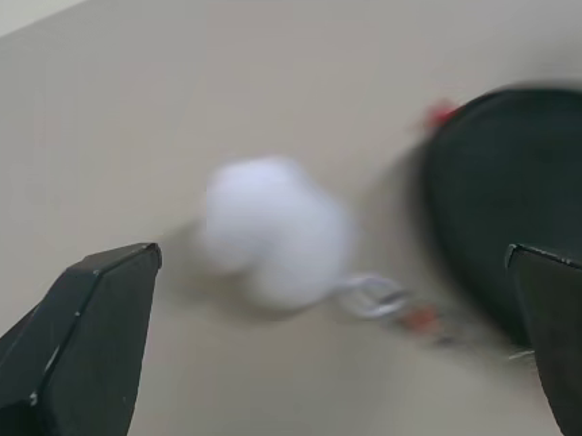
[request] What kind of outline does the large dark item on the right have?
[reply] Rounded, with a curved edge
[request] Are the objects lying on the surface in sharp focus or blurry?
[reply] They are blurry, while the gripper jaws closer to the camera look sharper.
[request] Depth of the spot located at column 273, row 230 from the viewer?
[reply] 0.186 m.
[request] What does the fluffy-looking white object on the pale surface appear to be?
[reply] It looks like a soft white pom-pom or plush keychain with a metal ring attached.
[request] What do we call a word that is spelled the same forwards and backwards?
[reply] It is called a palindrome.
